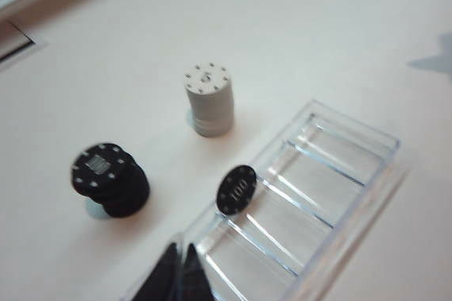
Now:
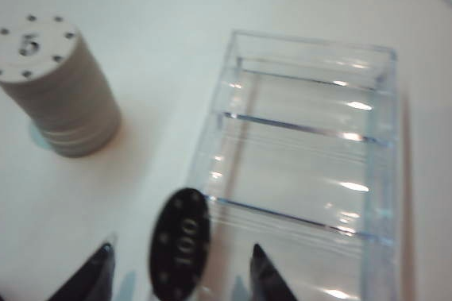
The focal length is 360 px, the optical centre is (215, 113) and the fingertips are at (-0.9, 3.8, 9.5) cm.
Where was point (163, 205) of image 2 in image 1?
[235, 168]
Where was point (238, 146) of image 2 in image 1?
[288, 162]
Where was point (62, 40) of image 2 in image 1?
[221, 80]
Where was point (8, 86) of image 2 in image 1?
[191, 93]
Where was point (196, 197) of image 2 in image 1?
[252, 173]
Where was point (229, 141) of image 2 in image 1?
[284, 158]
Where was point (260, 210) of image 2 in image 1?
[283, 199]
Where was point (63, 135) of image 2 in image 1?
[203, 123]
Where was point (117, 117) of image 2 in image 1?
[232, 122]
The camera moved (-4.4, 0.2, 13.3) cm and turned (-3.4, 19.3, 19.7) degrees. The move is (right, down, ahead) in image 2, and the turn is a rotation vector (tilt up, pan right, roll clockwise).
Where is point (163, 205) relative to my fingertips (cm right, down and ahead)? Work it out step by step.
Same point in image 1: (235, 168)
Lens distortion: small
With the camera's turn undone = (235, 168) rotated by (3.4, -19.3, -19.7) degrees = (128, 159)
Parallax in y = 159 − 205 = -46 px
Pixels from centre = 159 − 113 = 46 px
Depth = (focal length × move down − pixels from centre × move ahead) / parallax = (360 × 0.2 − 46 × 13.3) / (-46) = (72 − 611.8) / (-46) = -539.8 / (-46) = 11.7 cm
Right of the camera = (x − centre x) × depth / focal length = (163 − 215) × 11.7 / 360 = -1.7 cm
Down from the camera = (y − centre y) × depth / focal length = (205 − 113) × 11.7 / 360 = 3.0 cm
Offset = (right, down, depth) − fingertips = (-1.7, 3.0, 11.7) − (-0.9, 3.8, 9.5) = (-0.8, -0.8, 2.2) cm
Between the fingers? no
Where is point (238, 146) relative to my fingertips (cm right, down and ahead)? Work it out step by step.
Same point in image 1: (288, 162)
Lens distortion: small
With the camera's turn undone = (288, 162) rotated by (3.4, -19.3, -19.7) degrees = (176, 134)
Parallax in x = 176 − 238 = -62 px
Pixels from centre = 176 − 215 = -39 px
Depth = (focal length × move right − pixels from centre × move ahead) / parallax = (360 × (-4.4) − (-39) × 13.3) / (-62) = (-1584 − (-518.7)) / (-62) = -1065.3 / (-62) = 17.2 cm
Right of the camera = (x − centre x) × depth / focal length = (238 − 215) × 17.2 / 360 = 1.1 cm
Down from the camera = (y − centre y) × depth / focal length = (146 − 113) × 17.2 / 360 = 1.6 cm
Offset = (right, down, depth) − fingertips = (1.1, 1.6, 17.2) − (-0.9, 3.8, 9.5) = (2.0, -2.2, 7.7) cm
Between the fingers? no
